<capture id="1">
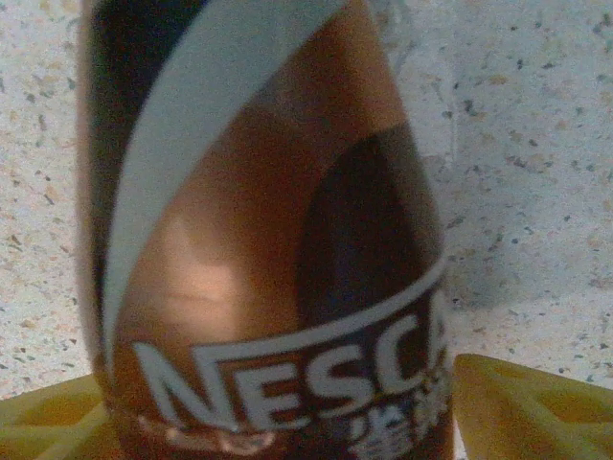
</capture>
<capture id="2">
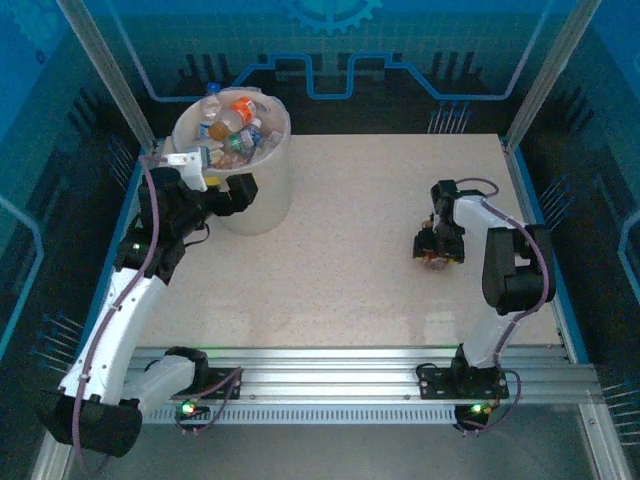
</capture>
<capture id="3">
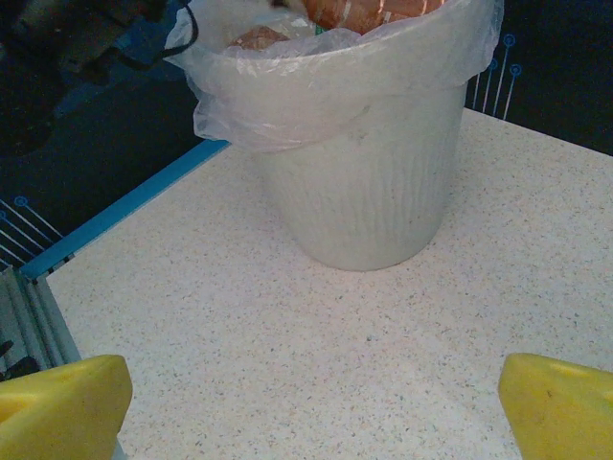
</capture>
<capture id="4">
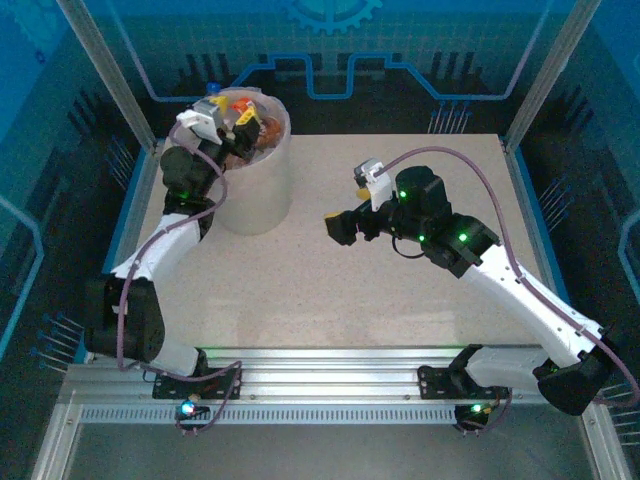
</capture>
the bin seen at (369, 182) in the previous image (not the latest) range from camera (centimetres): 34.6
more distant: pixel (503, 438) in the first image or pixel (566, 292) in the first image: pixel (566, 292) in the first image
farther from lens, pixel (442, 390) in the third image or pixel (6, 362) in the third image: pixel (6, 362) in the third image
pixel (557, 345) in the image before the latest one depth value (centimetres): 38.1
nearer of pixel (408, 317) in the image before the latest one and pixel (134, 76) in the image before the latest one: pixel (408, 317) in the image before the latest one
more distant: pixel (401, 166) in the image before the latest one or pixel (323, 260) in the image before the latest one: pixel (323, 260) in the image before the latest one
